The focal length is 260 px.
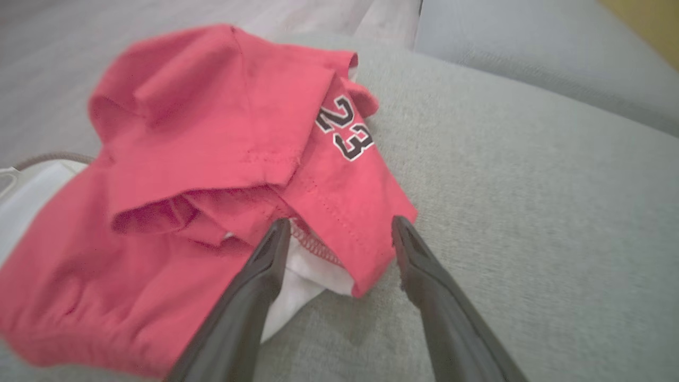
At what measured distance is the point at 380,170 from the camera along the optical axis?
5.10 inches

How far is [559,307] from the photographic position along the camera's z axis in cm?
12.5

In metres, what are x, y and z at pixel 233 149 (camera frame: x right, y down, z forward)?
(-0.042, -0.021, 0.103)

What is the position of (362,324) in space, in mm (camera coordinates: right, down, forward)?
(10, 53, 113)

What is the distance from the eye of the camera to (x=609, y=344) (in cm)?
11.7

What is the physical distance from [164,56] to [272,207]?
0.097m

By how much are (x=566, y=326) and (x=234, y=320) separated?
15.0cm

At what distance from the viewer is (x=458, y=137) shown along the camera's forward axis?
0.620 feet

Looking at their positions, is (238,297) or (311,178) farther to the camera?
(311,178)

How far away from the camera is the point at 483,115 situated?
211 mm

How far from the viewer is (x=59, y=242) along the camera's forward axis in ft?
0.318

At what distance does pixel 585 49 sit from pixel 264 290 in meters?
0.633

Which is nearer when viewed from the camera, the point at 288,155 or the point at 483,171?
the point at 288,155

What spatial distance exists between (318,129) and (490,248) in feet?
0.364

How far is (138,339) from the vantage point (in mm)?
85

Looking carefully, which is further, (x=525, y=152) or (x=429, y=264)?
(x=525, y=152)

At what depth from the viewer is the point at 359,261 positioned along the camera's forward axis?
0.333 ft

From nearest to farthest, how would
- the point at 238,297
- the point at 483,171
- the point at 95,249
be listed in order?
the point at 238,297, the point at 95,249, the point at 483,171

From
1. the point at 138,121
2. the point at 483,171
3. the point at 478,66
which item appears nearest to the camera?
the point at 138,121

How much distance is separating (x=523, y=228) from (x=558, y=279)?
0.031 meters

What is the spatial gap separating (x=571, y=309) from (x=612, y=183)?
122mm

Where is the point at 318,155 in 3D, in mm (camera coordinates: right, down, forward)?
(-9, -21, 118)

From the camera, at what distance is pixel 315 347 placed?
0.107 meters
